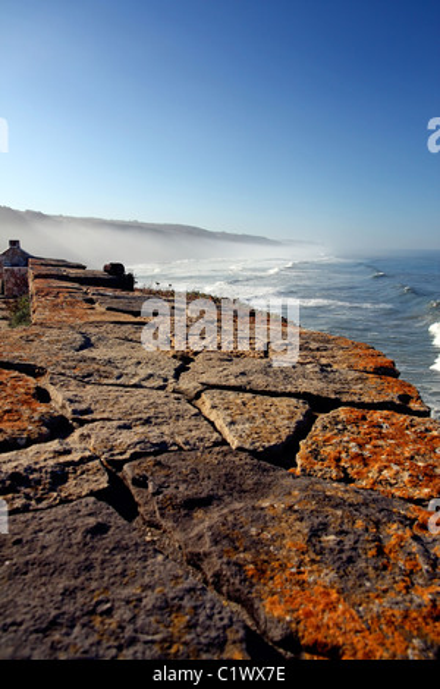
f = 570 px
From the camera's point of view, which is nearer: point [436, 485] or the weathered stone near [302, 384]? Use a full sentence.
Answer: For point [436, 485] versus the weathered stone near [302, 384], closer to the camera is point [436, 485].
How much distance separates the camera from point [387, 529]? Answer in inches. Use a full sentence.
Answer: Seen from the camera, point [387, 529] lies at a depth of 30.3 in.
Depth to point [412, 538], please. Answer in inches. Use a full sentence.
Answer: From the viewpoint of this photo, point [412, 538] is 29.9 in away.
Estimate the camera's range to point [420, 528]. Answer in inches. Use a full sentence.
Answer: The z-distance from the camera to point [420, 528] is 30.7 in.
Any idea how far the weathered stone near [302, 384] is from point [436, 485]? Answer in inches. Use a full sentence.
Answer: Taking depth into account, the weathered stone near [302, 384] and point [436, 485] are 14.9 in apart.
